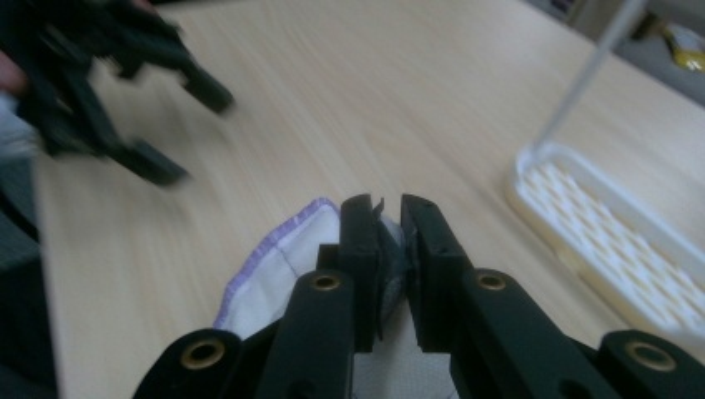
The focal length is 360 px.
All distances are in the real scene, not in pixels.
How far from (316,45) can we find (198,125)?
0.16 m

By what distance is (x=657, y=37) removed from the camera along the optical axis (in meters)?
1.85

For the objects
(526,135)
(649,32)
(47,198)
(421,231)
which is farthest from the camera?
(649,32)

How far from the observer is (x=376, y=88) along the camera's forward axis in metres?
0.35

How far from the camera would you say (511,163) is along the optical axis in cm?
30.8

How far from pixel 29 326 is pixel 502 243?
0.39 m

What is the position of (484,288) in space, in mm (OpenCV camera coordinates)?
(25, 17, 67)

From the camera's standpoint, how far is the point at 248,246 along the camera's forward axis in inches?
9.33

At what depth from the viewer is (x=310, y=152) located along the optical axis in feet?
0.96

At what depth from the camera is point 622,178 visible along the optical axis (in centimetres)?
30.9

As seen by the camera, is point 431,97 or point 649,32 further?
point 649,32

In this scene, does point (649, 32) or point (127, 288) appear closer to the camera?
point (127, 288)

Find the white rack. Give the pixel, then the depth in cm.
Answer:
(614, 241), 25.2 cm

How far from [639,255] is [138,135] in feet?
1.25

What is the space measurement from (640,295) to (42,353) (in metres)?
0.44

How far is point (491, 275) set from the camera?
0.07m

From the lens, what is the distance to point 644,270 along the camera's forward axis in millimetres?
240

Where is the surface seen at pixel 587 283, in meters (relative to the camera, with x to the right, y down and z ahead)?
(0.159, 0.057, 0.241)
